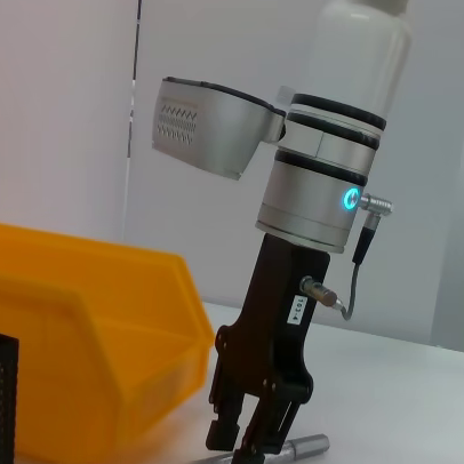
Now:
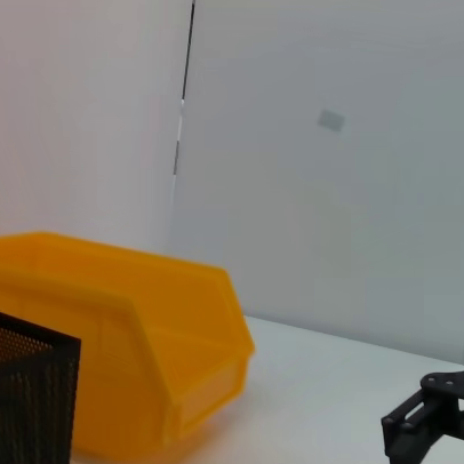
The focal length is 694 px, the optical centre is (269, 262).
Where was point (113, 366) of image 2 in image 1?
[61, 365]
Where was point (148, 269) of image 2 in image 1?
[98, 258]
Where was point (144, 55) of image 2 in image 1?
[89, 32]
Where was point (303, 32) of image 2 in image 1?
[256, 5]
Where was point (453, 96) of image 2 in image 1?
[413, 69]
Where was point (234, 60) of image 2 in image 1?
[185, 36]
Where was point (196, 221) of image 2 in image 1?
[151, 206]
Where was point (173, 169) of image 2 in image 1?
[125, 153]
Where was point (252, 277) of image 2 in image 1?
[212, 263]
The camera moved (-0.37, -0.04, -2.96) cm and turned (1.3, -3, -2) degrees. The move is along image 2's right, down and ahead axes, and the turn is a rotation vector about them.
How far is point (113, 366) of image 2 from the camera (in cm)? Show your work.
Same point in image 1: (61, 365)
Lens distortion: small
Corrected for the turn = (61, 365) rotated by (-1.3, 3, 2) degrees = (96, 373)
Disparity in x = 96 − 113 = -17 px
Pixels from centre = 96 − 269 = -173 px
Depth = (focal length × move right − pixels from centre × move ahead) ÷ disparity = (694 × (-0.37) − (-173) × (-2.96)) ÷ (-17) = (-256.78 − 512.08) ÷ (-17) = -768.86 ÷ (-17) = 45.2 cm
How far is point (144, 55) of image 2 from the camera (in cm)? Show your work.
Same point in image 1: (89, 32)
Lens distortion: small
Corrected for the turn = (89, 32) rotated by (-1.3, 3, 2) degrees = (136, 47)
Disparity in x = 136 − 144 = -8 px, too small to triangulate
Estimated depth ≈ 80.3 cm
